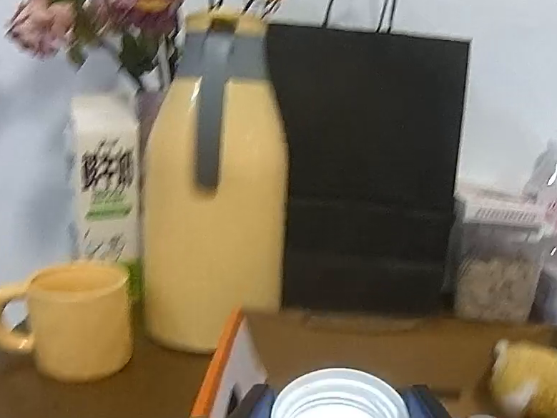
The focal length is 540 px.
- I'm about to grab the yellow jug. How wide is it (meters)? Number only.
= 0.132
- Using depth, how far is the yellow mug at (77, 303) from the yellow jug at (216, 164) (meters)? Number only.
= 0.160
